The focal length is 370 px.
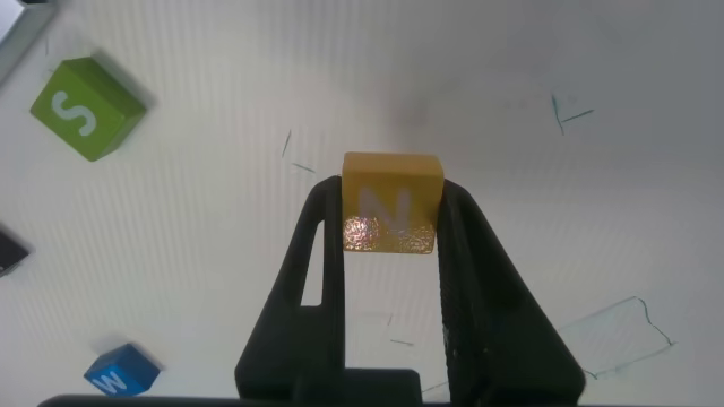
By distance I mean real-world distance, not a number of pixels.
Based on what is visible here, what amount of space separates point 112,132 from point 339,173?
0.095 m

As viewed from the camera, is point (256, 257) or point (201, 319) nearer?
point (256, 257)

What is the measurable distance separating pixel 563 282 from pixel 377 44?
5.81 inches

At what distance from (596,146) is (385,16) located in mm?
102

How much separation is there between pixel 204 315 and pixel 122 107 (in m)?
0.124

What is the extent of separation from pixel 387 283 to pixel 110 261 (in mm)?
152

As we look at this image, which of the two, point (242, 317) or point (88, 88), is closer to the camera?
point (88, 88)

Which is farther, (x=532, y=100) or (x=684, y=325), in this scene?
(x=684, y=325)

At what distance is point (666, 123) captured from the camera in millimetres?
147

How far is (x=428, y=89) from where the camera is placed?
0.483 feet

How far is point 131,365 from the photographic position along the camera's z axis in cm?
22.6

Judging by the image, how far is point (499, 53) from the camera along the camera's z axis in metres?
0.139

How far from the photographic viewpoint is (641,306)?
0.190 m

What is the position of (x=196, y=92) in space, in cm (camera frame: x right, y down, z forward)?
(-6.8, -4.8, 15.3)

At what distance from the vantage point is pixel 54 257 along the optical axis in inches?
7.93

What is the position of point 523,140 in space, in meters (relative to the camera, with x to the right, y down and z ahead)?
(0.069, -0.028, 0.154)

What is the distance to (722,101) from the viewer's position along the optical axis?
14.1cm

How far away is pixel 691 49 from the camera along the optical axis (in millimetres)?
134

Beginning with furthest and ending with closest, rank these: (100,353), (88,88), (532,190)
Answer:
1. (100,353)
2. (532,190)
3. (88,88)

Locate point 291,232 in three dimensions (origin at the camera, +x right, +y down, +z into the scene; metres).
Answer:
(-0.034, 0.012, 0.182)

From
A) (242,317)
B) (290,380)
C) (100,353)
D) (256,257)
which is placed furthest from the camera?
(100,353)

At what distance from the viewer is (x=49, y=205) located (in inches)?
7.29

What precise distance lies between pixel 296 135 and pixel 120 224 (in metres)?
0.108
